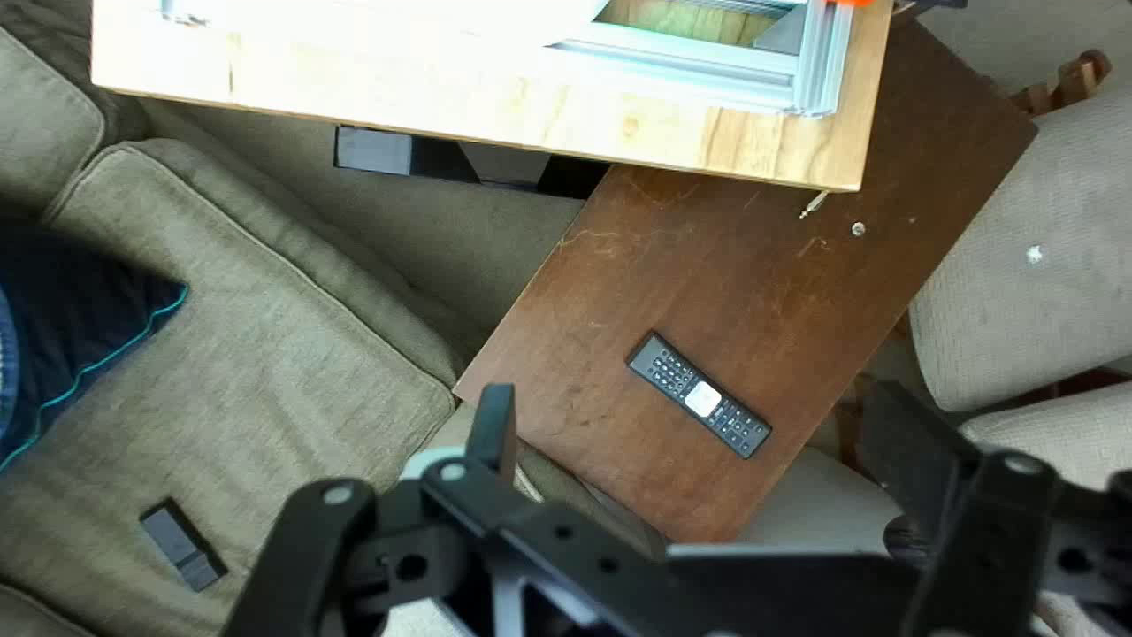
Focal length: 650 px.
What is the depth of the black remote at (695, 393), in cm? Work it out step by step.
Actual size ~ 18.6 cm
Opposite edges: (638, 347), (759, 444)
Apparent size = sqrt((759 - 638)**2 + (444 - 347)**2) = 155 px
Distance = focal length * actual size / apparent size = 650 * 18.6 / 155 = 78.0 cm
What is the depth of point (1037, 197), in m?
0.948
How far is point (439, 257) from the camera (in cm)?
121.9
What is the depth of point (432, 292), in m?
1.226
